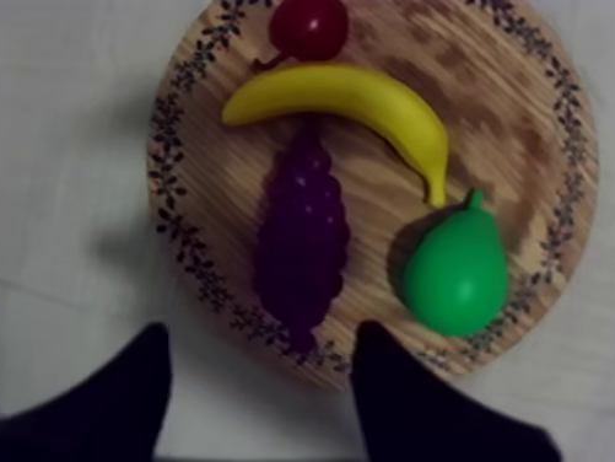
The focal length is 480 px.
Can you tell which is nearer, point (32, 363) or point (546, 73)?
point (546, 73)

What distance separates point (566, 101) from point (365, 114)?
5.75 inches

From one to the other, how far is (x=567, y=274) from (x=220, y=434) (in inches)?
10.67

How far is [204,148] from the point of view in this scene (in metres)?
0.302

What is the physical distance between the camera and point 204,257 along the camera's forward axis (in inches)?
11.96

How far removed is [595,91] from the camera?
0.953ft

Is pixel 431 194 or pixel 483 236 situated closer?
pixel 483 236

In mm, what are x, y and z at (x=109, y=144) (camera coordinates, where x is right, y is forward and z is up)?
(-138, 311, 61)

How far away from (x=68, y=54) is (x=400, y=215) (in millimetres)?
268

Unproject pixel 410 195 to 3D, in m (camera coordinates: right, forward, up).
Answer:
(0.067, 0.304, 0.023)

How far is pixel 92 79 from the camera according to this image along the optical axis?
12.13 inches

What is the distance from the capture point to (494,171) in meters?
0.298

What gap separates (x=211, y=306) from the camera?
0.995 ft

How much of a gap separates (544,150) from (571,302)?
110 mm

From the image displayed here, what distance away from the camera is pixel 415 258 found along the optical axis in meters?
0.265

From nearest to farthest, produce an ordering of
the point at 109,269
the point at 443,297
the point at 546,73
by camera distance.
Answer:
the point at 443,297, the point at 546,73, the point at 109,269

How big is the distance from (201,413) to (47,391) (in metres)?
0.134

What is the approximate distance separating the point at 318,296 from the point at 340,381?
2.95 inches

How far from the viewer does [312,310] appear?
0.264 metres

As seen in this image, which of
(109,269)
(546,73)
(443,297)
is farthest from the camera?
(109,269)

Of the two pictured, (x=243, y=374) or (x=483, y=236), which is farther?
(x=243, y=374)

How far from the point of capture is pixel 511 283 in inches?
11.72

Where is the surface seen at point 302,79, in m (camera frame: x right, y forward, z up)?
(-0.002, 0.267, 0.088)
